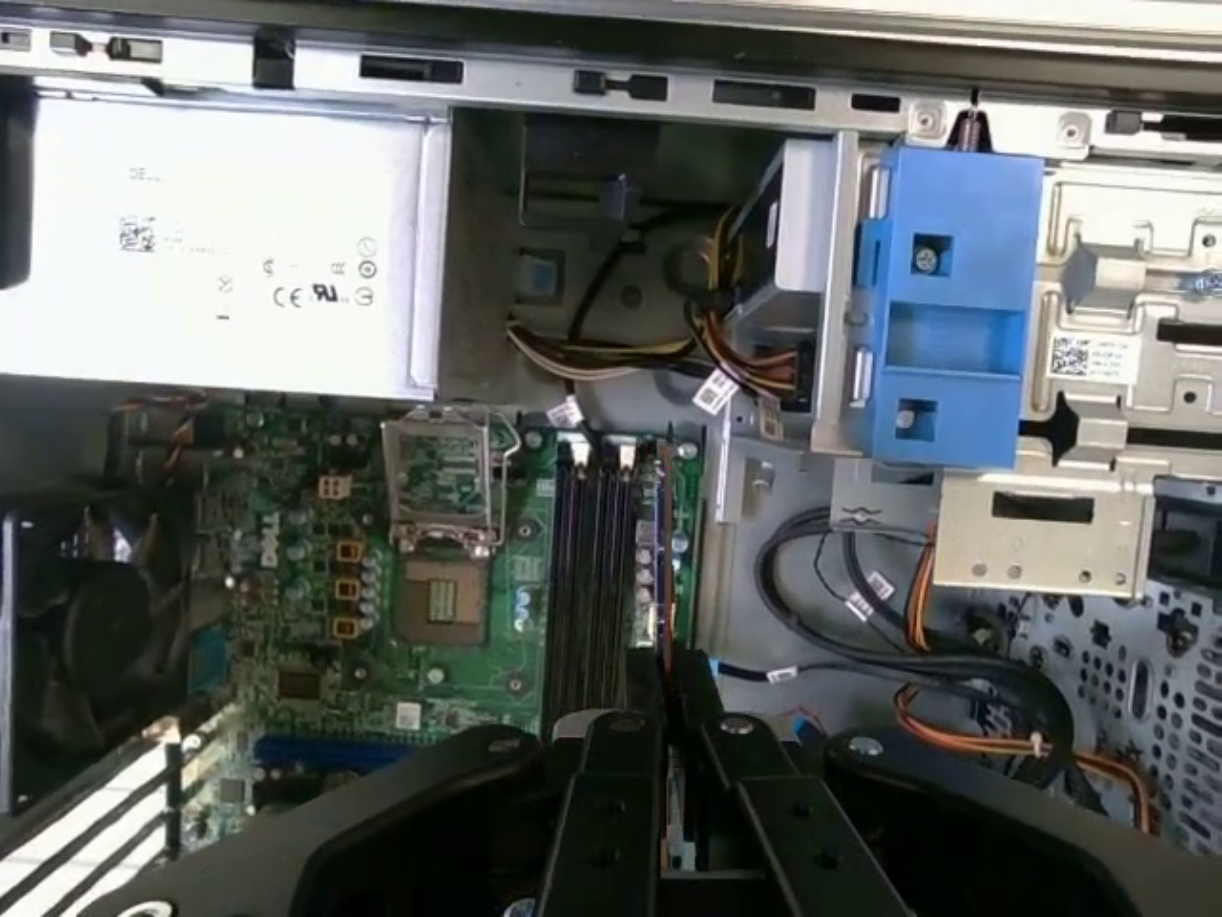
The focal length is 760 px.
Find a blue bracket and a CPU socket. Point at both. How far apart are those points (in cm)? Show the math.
Blue bracket: pixel (946, 306), depth ≈ 19.8 cm
CPU socket: pixel (443, 556), depth ≈ 35.8 cm
Difference across the image ≈ 18.8 cm
Depth difference = 35.8 - 19.8 = 16.0 cm
Total distance = √(difference across the image² + depth difference²) = √(18.8² + 16.0²) = 24.7 cm
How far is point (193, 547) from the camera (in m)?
0.312
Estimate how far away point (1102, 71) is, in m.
0.191
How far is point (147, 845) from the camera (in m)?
0.351
